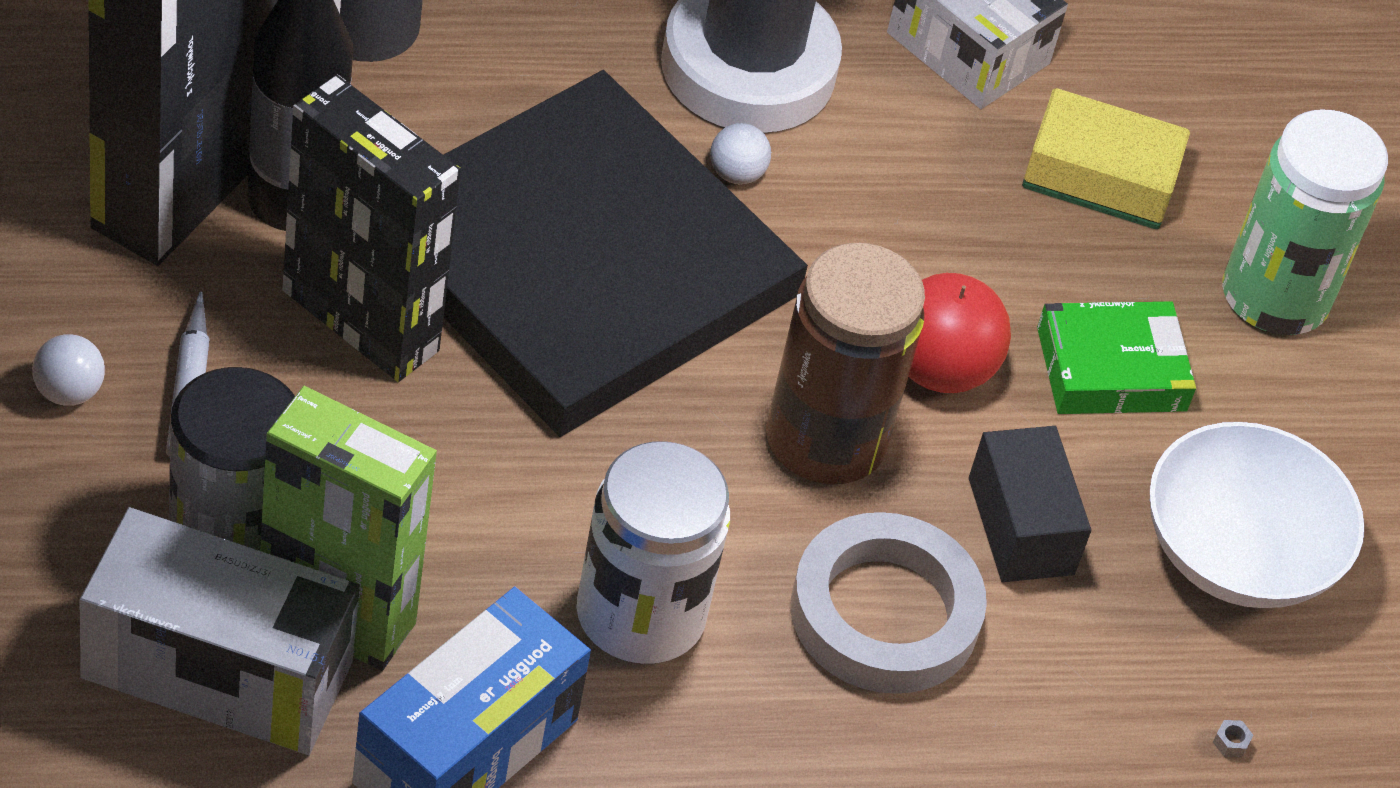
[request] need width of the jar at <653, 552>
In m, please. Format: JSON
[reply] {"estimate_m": 0.08}
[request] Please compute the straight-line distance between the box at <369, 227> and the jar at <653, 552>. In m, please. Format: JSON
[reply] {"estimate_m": 0.28}
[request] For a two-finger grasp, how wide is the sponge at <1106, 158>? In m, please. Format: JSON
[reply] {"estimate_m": 0.09}
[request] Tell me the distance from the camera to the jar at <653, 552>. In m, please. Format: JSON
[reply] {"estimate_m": 1.94}
